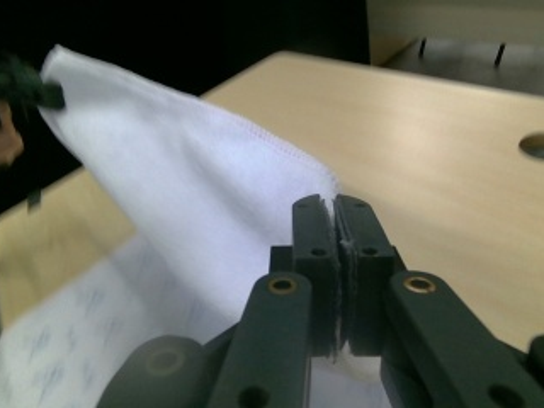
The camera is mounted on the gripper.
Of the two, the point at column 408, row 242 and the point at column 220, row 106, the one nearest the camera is the point at column 408, row 242.
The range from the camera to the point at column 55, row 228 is 530 millimeters.
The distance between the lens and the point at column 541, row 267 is 267 millimeters.
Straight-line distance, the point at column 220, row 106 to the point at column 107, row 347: 439 millimeters.
